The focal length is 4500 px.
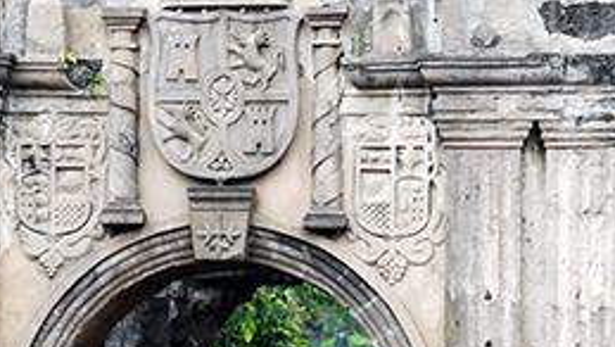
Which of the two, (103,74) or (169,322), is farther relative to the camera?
(169,322)

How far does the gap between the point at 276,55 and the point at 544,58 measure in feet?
4.62

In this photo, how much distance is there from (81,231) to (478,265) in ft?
6.92

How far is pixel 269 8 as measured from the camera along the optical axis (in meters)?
23.4

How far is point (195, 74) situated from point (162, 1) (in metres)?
0.43

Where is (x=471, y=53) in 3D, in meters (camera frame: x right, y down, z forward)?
(0.84, -0.62, 23.13)

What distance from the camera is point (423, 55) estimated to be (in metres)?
23.2

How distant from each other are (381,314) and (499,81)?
138cm

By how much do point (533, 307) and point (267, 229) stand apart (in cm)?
146

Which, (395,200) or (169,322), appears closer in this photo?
(395,200)

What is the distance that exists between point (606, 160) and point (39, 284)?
3049mm

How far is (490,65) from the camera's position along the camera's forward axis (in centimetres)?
2305

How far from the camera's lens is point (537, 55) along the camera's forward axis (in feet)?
75.6

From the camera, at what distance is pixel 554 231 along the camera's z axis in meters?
23.1

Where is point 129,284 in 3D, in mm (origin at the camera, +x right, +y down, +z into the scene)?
(-937, 581, 23633)

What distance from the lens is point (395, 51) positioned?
76.4 ft

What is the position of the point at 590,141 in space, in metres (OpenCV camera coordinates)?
(1.45, -0.16, 23.09)

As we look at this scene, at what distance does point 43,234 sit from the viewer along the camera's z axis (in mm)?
23529

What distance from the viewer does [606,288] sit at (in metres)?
23.1

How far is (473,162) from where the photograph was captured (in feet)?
75.9

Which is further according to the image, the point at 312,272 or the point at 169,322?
the point at 169,322
